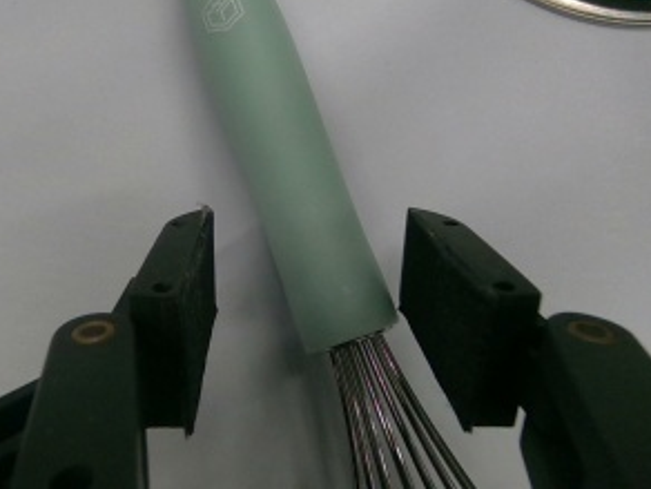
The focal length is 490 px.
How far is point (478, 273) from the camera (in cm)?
7.3
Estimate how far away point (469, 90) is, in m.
0.144
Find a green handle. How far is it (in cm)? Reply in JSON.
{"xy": [326, 262], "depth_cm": 10.5}
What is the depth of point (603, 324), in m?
0.067
